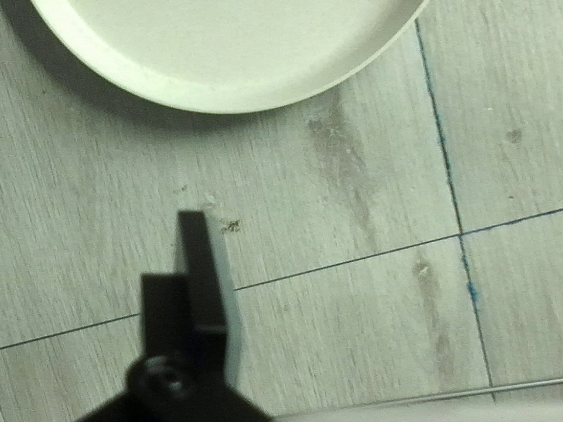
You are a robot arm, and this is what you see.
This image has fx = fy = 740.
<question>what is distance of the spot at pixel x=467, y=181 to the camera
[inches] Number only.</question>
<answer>18.4</answer>
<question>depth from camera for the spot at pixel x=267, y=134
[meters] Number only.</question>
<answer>0.450</answer>
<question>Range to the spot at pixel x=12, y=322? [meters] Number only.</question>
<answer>0.449</answer>
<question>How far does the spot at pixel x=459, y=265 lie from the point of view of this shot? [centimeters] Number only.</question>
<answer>47.5</answer>
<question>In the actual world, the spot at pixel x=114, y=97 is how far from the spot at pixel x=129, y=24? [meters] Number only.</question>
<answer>0.043</answer>
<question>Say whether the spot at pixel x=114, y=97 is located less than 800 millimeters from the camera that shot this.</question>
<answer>yes</answer>
